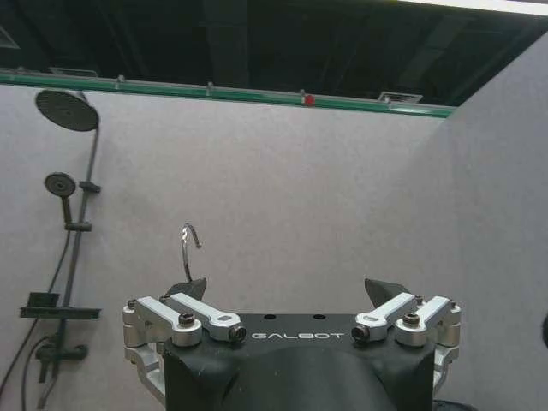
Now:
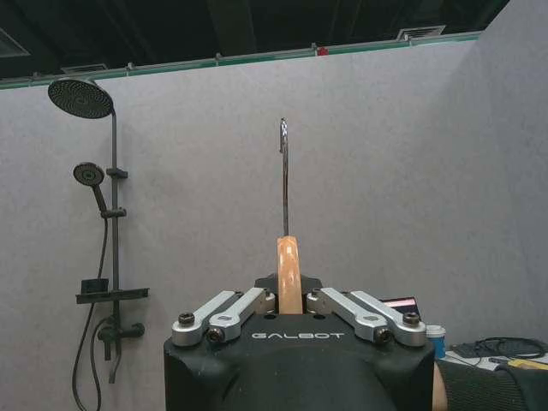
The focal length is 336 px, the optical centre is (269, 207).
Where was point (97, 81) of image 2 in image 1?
[86, 93]
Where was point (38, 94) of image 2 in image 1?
[23, 95]
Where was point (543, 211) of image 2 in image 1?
[487, 283]
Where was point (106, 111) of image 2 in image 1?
[91, 126]
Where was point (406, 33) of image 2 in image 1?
[387, 96]
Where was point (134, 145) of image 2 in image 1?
[113, 161]
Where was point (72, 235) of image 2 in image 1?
[29, 242]
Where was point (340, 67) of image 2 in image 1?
[323, 121]
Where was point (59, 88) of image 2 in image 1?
[47, 97]
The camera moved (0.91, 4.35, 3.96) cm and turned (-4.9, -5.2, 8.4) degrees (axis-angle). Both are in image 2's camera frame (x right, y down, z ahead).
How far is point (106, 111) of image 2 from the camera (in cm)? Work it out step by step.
Same point in image 1: (91, 126)
Lens distortion: small
Corrected for the turn = (91, 126) rotated by (4.9, 5.2, -8.4) degrees = (114, 124)
Shift in y = 124 - 111 = 13 px
Pixels from centre = 124 - 207 = -83 px
Depth = (focal length × move down - pixels from centre × move ahead) / shift = (336 × 4.35 - (-83) × 3.96) / 13 = (1461.6 - (-328.68)) / 13 = 1790.28 / 13 = 137.7 cm
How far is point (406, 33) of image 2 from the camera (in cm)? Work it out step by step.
Same point in image 1: (387, 96)
Lens distortion: small
Corrected for the turn = (387, 96) rotated by (4.9, 5.2, -8.4) degrees = (406, 39)
Shift in y = 39 - 33 = 6 px, too small to triangulate
Estimated depth ≈ 378.7 cm
